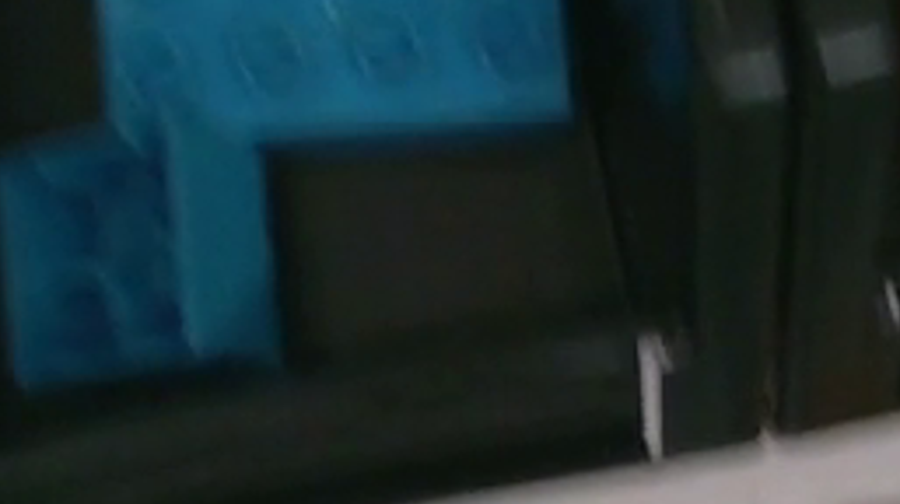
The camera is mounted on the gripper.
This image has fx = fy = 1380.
Input: For the light-blue plastic brick located at (x=131, y=250) to end up at the light blue lego located at (x=320, y=12), does it shift right or left?
[1] right [2] left
Output: 1
Input: Does the light blue lego located at (x=320, y=12) need to move down or up in the image so that it reaches the light-blue plastic brick located at (x=131, y=250)?
[1] down [2] up
Output: 1
Input: Is the light-blue plastic brick located at (x=131, y=250) too big across to fit between gripper fingers set to 20 millimeters?
[1] No [2] Yes
Output: 2
